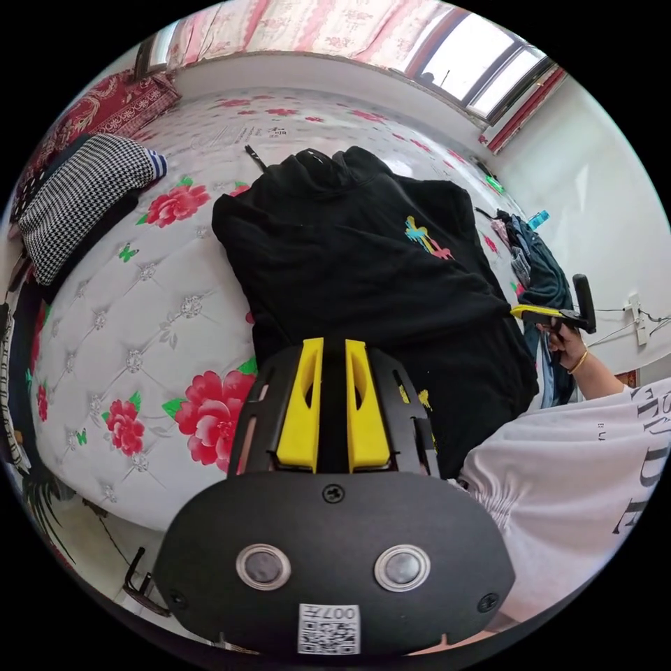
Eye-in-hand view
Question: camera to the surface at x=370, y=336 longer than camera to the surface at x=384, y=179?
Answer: nope

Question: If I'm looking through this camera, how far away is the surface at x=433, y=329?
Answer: 317mm

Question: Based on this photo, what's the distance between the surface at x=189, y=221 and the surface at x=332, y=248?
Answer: 300mm

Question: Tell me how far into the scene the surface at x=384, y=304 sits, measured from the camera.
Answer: 301mm

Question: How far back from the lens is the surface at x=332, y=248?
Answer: 303mm

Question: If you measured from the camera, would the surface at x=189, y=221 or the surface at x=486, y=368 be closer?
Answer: the surface at x=189, y=221

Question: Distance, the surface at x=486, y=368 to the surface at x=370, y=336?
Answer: 291mm

